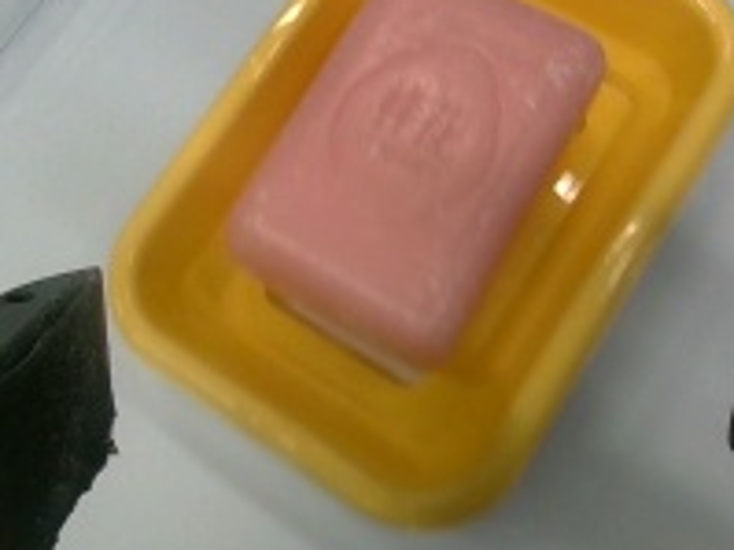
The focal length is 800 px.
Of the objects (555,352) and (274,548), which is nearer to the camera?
(555,352)

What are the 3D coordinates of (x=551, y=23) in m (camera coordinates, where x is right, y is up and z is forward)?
(0.038, 0.052, 0.167)

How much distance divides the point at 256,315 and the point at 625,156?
0.091m

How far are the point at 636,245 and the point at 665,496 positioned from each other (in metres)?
0.061

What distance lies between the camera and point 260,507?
18.6 cm

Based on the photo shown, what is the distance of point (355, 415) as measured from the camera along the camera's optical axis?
0.567 ft

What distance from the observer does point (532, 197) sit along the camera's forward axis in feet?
0.524

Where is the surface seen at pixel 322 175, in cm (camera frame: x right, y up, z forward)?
(-0.9, 2.0, 16.1)

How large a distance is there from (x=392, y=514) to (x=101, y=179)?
11.9 centimetres

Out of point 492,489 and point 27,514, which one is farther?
point 492,489

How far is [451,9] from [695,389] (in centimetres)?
10.1

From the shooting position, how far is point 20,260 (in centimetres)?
20.6

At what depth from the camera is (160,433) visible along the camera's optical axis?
19.2cm

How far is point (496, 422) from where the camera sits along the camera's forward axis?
0.504 feet

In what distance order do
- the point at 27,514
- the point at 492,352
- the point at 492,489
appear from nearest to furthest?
the point at 27,514 → the point at 492,489 → the point at 492,352

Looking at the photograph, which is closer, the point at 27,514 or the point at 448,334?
the point at 27,514

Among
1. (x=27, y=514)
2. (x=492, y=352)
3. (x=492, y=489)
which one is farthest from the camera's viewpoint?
(x=492, y=352)

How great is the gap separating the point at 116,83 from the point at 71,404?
0.504 ft

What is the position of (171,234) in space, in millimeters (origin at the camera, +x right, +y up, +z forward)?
(-42, 9, 171)

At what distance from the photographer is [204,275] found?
0.589ft

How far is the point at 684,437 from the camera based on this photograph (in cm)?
18.3

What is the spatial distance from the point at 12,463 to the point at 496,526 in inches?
5.18

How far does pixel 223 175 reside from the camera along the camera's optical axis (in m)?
0.175
